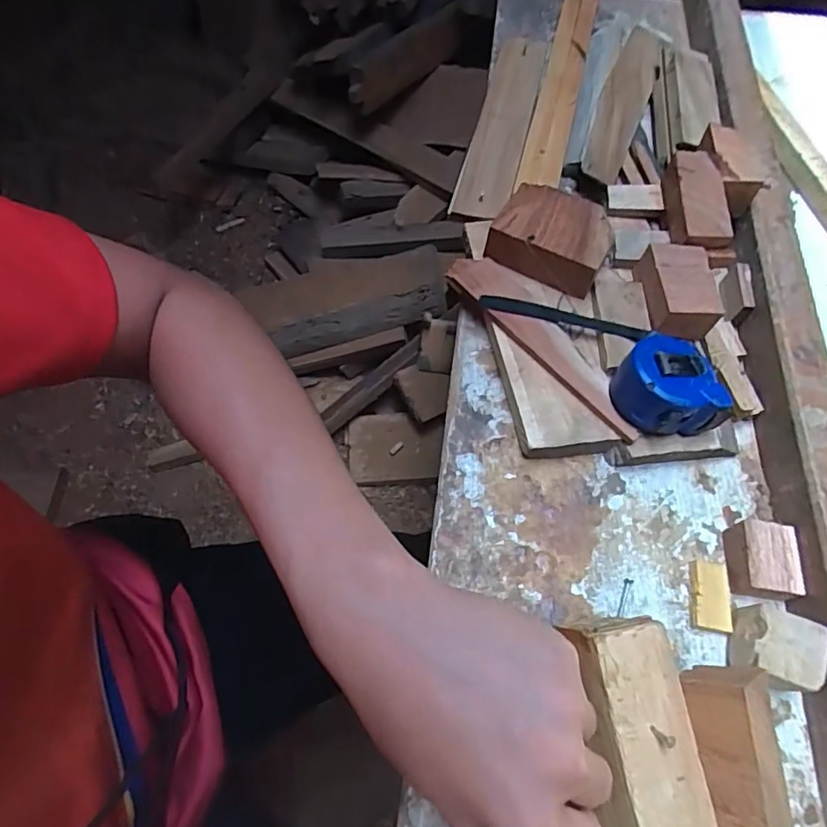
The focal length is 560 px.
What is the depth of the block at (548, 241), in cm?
45.4
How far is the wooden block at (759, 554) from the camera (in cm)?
36.5
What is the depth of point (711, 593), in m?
0.357
